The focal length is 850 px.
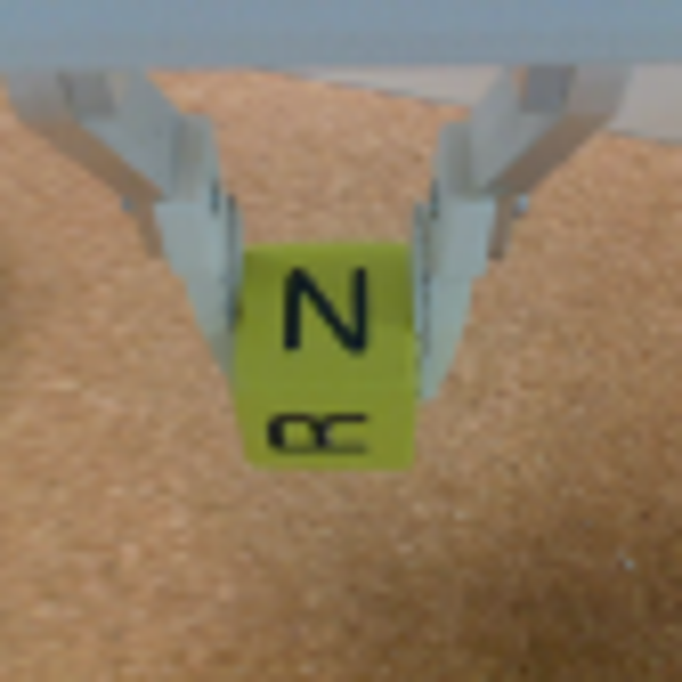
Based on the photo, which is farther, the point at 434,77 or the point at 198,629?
the point at 434,77

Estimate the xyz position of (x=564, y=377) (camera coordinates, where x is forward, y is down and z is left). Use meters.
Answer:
(0.333, 0.014, -0.084)

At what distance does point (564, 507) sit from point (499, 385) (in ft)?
0.173

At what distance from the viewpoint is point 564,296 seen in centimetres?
35.3

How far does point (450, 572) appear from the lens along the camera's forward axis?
0.295m

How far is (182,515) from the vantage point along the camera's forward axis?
30.5 cm

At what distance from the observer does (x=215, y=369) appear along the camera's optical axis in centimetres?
33.8

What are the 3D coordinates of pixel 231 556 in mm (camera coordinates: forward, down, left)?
(298, 75, 41)

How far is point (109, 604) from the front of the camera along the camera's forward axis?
11.43 inches

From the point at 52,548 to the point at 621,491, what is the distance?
0.202 metres

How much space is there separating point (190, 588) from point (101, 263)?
5.88 inches

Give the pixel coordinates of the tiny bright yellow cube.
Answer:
[328,353]

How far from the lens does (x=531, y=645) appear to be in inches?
11.16

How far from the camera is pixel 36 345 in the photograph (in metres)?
0.346

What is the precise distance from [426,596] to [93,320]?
173 millimetres

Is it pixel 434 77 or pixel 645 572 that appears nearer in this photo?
pixel 645 572

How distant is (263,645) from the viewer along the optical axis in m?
0.283
